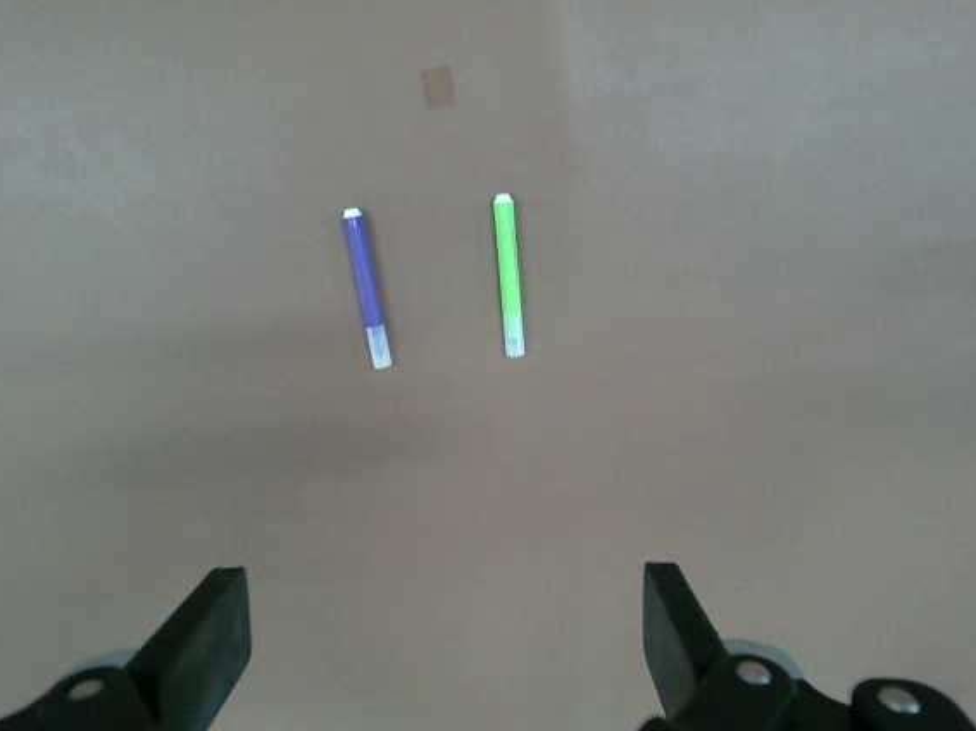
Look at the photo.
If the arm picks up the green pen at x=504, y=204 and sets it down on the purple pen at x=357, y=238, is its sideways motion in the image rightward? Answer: No.
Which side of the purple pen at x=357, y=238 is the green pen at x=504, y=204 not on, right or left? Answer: Left.
